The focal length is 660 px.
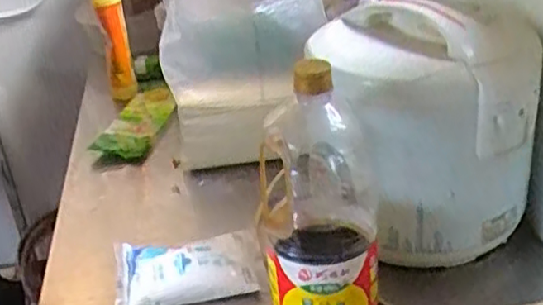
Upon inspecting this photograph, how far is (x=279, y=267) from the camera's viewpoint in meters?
0.645

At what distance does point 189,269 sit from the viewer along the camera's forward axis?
752 mm

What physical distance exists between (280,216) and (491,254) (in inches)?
11.33

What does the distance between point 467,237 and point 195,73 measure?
460mm

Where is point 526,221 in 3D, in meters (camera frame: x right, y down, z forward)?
(0.296, 0.080, 0.781)

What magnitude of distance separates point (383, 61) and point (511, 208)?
0.722 ft

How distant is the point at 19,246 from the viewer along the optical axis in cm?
176.7

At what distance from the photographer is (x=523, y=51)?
0.632 metres

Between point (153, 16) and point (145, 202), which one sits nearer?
point (145, 202)

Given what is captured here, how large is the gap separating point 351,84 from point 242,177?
0.352 meters

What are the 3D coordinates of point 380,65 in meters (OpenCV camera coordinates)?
(0.130, -0.103, 0.792)

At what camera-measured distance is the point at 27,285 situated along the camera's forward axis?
1.723m

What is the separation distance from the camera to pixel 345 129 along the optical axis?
24.45 inches

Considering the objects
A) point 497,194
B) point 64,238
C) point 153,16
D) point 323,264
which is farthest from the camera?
point 153,16

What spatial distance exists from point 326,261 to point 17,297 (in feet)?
2.187

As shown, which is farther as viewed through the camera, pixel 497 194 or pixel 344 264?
pixel 497 194

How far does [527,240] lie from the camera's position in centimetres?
78.0

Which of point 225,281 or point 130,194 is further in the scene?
point 130,194

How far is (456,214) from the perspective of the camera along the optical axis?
714 millimetres

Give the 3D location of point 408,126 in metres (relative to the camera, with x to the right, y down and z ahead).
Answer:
(0.132, -0.025, 0.645)

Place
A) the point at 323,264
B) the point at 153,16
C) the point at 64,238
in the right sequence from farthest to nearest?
the point at 153,16
the point at 64,238
the point at 323,264

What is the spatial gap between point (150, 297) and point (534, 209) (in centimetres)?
44.7

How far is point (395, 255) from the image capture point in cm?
75.1
